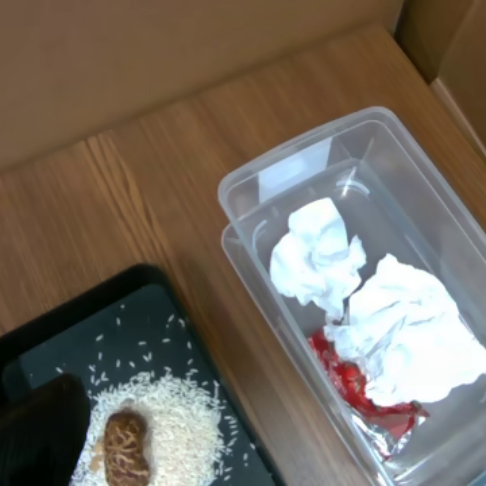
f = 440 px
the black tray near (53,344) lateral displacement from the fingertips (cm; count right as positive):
-23.4
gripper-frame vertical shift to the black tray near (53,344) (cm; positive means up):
-19.3
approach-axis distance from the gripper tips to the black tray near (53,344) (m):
0.255
